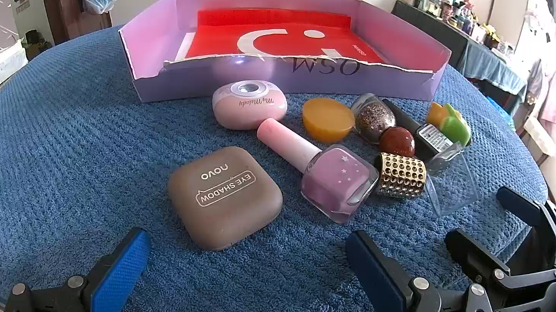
Is a leftward move in the image the correct choice for getting from the brown compact to the pink nail polish bottle at [326, 169]?
No
If one person said the brown compact is left of the pink nail polish bottle at [326, 169] and another said the pink nail polish bottle at [326, 169] is left of the brown compact, which claim would be right, the first claim or the second claim?
The first claim
